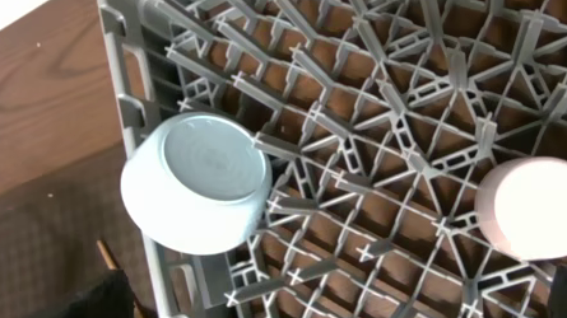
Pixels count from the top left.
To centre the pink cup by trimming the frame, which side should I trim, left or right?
Left.
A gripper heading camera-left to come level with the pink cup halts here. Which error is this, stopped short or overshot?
Overshot.
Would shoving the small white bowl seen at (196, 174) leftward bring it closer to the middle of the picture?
No.
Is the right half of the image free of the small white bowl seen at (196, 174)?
Yes.
